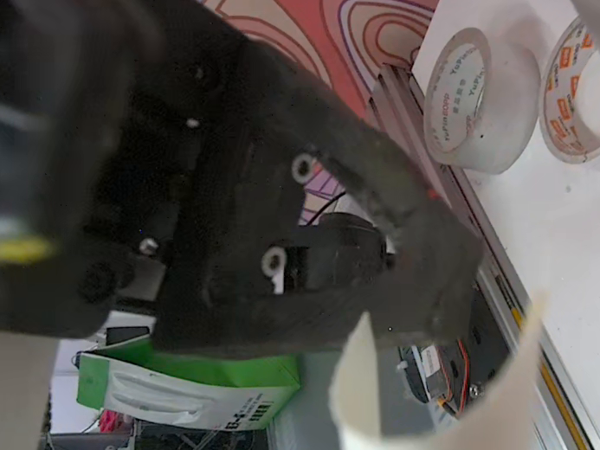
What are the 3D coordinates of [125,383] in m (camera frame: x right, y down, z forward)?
(-0.208, 0.190, 0.795)

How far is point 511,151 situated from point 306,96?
334 mm

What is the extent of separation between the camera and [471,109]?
48.3 cm

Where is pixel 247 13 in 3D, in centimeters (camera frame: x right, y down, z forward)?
(-4.5, -19.9, 64.5)

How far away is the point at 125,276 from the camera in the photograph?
13.5 cm

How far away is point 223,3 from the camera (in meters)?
0.637

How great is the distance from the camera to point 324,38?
26.18 inches

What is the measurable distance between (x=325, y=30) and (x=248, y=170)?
561 mm

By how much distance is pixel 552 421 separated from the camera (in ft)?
1.166

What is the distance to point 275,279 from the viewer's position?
0.450 ft

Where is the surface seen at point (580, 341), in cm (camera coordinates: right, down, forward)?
(17.8, 6.9, 33.9)

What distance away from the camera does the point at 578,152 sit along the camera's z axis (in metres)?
0.342

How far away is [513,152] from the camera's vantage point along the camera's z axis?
1.382ft

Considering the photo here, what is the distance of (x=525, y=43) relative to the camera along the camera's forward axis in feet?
1.425
